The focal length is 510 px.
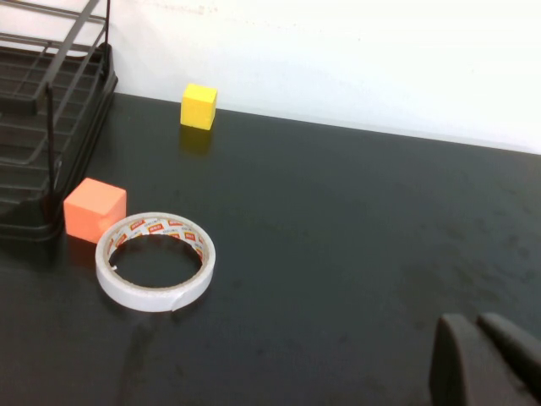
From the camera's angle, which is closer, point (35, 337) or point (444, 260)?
point (35, 337)

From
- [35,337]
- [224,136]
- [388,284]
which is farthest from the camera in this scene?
[224,136]

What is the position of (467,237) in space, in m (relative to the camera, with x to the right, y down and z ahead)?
(0.207, 0.024, 0.541)

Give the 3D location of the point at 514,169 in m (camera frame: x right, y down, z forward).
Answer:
(0.316, -0.058, 0.666)

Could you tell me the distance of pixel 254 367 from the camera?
375mm

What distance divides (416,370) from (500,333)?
320 millimetres

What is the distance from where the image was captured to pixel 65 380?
1.121ft

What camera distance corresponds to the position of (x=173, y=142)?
1.836 feet

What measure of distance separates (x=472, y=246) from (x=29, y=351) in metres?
0.42

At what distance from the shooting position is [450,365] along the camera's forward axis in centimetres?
10.4

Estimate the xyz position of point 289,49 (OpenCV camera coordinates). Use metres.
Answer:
(0.025, -0.201, 0.628)

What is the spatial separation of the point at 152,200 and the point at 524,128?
52.3 centimetres

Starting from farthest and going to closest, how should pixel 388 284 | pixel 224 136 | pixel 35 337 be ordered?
pixel 224 136 > pixel 388 284 > pixel 35 337

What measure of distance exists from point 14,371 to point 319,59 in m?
0.48

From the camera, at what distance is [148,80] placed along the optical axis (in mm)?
644

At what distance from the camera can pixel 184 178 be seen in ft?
1.71

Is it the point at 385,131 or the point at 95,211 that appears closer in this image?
the point at 95,211

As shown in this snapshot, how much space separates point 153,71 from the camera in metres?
0.64

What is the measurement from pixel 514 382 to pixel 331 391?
0.30 m

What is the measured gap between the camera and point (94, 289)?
39.9cm

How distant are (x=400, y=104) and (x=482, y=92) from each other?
0.11 m

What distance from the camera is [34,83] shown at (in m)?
0.56

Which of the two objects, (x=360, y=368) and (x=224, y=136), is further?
(x=224, y=136)
